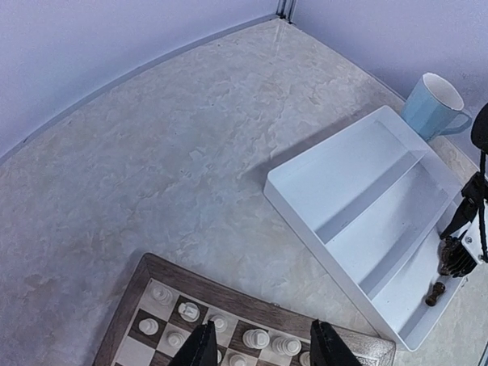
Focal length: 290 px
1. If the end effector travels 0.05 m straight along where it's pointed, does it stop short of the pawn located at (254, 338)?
Yep
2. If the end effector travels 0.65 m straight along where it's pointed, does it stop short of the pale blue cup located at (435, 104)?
Nope
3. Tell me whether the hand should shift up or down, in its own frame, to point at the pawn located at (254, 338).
In the gripper's own frame, pointing straight at the pawn located at (254, 338) requires the gripper to move down.
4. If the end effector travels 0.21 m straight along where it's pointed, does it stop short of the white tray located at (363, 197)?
Yep
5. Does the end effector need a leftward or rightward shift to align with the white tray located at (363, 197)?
My answer: right.
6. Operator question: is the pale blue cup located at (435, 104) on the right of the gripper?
Yep
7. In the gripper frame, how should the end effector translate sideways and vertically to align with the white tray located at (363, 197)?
To line the gripper up with the white tray located at (363, 197) in its own frame, it should move 0.142 m to the right and 0.079 m down.
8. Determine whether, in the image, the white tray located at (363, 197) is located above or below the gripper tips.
The white tray located at (363, 197) appears above the gripper tips in the image.
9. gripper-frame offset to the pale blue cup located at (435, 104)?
Move the gripper 0.257 m to the right, 0.051 m up and 0.308 m forward.
